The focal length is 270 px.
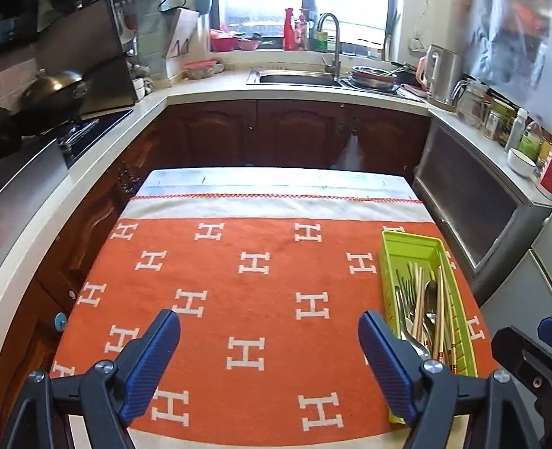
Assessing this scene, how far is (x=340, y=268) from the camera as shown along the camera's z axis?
1.347ft

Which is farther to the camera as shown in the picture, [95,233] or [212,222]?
[95,233]

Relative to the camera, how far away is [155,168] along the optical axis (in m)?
0.871

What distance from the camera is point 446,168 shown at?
871mm

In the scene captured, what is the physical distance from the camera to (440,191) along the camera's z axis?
91.4cm

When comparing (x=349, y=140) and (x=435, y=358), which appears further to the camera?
(x=349, y=140)

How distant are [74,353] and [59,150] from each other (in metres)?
0.406

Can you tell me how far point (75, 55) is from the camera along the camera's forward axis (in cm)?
58.0

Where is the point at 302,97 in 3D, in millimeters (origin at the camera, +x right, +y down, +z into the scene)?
(100, -478, 923)

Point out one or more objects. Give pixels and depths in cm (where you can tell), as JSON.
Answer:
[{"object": "wok", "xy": [52, 90]}, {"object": "small table", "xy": [277, 181], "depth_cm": 59.9}, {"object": "sink", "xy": [298, 78], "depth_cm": 113.5}, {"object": "tray", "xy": [410, 242], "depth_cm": 41.3}]

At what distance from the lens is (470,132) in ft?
2.509

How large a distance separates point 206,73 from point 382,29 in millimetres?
1122

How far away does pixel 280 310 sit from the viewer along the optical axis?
35.2 cm

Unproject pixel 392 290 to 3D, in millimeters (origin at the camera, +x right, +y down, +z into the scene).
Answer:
(157, 87, 323)

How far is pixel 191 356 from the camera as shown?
0.292 metres

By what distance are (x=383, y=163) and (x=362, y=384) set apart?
3.420 ft

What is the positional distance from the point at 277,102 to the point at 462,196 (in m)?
0.768

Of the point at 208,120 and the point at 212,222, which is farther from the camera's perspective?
the point at 208,120
